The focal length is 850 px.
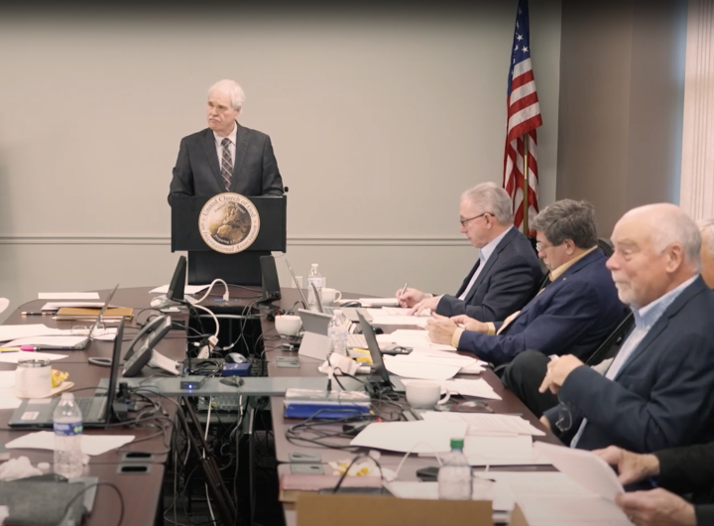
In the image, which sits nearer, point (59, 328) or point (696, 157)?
point (59, 328)

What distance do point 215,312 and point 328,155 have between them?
331 centimetres

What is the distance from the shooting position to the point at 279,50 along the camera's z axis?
22.7 feet

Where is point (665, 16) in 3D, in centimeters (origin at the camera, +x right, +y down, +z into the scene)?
(204, -163, 564)

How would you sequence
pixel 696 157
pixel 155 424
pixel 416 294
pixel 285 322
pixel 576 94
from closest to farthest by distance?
pixel 155 424 < pixel 285 322 < pixel 416 294 < pixel 696 157 < pixel 576 94

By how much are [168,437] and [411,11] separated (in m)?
5.71

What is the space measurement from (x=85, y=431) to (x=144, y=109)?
5301mm

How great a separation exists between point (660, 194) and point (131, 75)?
415 cm

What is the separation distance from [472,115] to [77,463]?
586 centimetres

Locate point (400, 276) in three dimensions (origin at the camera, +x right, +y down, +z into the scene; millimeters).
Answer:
(362, 112, 7148)

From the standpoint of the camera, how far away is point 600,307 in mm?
3104

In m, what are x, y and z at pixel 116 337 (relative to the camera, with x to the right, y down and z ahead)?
(-0.57, 0.18, 2.01)

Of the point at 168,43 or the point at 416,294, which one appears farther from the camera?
the point at 168,43

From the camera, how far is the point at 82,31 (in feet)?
22.4

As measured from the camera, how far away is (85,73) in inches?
269

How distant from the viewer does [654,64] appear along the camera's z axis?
5.68 m

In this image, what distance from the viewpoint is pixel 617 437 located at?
2043 mm

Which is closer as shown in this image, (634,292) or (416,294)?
(634,292)

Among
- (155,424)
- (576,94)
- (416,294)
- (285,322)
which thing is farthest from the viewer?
(576,94)

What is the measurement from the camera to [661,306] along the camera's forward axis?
2127 mm

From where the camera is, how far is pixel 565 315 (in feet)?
10.2

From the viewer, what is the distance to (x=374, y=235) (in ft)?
23.3

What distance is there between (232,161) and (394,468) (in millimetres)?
3559
